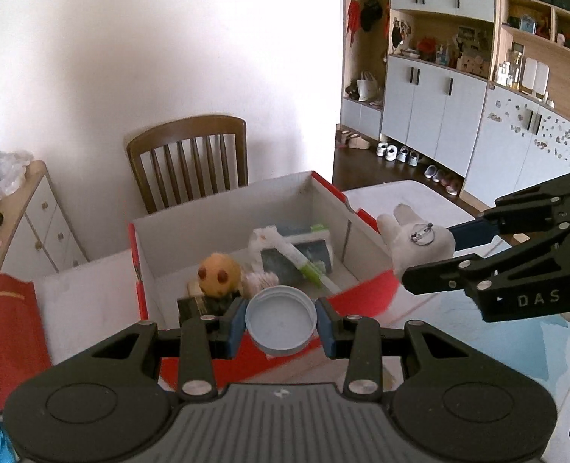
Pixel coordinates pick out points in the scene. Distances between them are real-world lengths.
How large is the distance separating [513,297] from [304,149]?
128.4cm

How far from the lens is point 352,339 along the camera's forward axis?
9.6 centimetres

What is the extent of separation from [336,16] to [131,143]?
97.8 centimetres

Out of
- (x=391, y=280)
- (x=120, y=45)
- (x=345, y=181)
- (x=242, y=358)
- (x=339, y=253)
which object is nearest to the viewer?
(x=242, y=358)

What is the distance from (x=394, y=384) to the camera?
10.61 inches

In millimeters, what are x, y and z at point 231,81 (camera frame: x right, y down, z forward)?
(-197, -565, 949)

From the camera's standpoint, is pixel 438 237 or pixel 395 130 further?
pixel 395 130

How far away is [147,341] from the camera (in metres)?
0.077

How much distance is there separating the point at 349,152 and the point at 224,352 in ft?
8.896

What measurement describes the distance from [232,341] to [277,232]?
26.6cm

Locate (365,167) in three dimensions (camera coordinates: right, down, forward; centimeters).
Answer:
(70.4, -56.4, 237.5)

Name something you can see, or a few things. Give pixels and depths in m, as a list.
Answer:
- white lid (281,321): 0.144 m
- red box (359,300): 0.275 m
- white-green tube (302,262): 0.348 m
- round yellow plush (218,275): 0.282 m

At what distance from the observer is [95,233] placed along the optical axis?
0.995m

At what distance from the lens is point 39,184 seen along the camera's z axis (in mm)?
666

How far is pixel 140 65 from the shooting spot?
75.1 cm

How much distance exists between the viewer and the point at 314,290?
358 millimetres

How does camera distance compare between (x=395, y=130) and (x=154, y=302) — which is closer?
(x=154, y=302)

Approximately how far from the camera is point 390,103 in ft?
7.440
